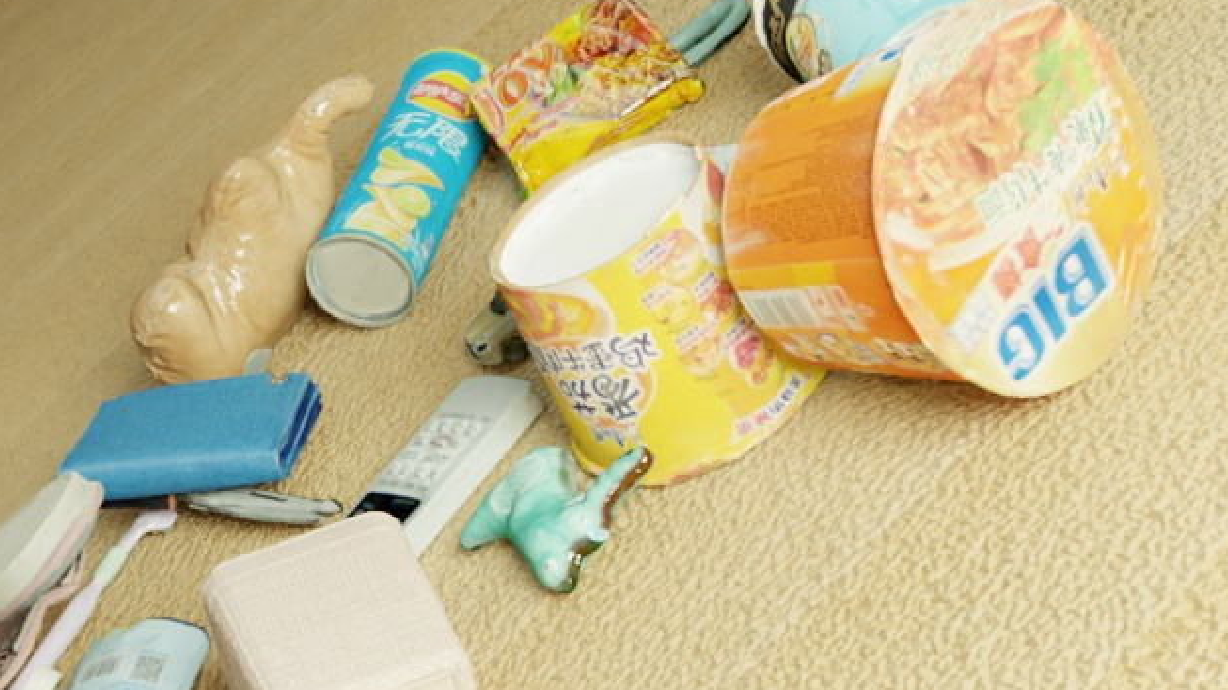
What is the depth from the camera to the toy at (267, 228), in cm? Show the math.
Opposite edges: (360, 74), (163, 383)
Actual size across the line of sight ≈ 22.8 cm
Size in pixels = sqrt((360 - 163)^2 + (383 - 74)^2) = 366 px
Focal length ≈ 1810 px
Distance = focal length * actual size / size in pixels = 1810 * 22.8 / 366 = 112.8 cm
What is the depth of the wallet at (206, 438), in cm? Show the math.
Opposite edges: (69, 451), (316, 423)
Actual size across the line of sight ≈ 14.0 cm
Size in pixels = sqrt((316 - 69)^2 + (451 - 423)^2) = 249 px
Distance = focal length * actual size / size in pixels = 1810 * 14.0 / 249 = 101.8 cm
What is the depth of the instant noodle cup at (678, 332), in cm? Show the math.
Opposite edges: (582, 160), (722, 464)
Actual size across the line of sight ≈ 15.2 cm
Size in pixels = sqrt((722 - 582)^2 + (464 - 160)^2) = 335 px
Distance = focal length * actual size / size in pixels = 1810 * 15.2 / 335 = 82.1 cm
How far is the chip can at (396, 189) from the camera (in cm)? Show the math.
Opposite edges: (470, 54), (336, 321)
Actual size across the line of sight ≈ 18.9 cm
Size in pixels = sqrt((470 - 336)^2 + (321 - 54)^2) = 299 px
Distance = focal length * actual size / size in pixels = 1810 * 18.9 / 299 = 114.4 cm
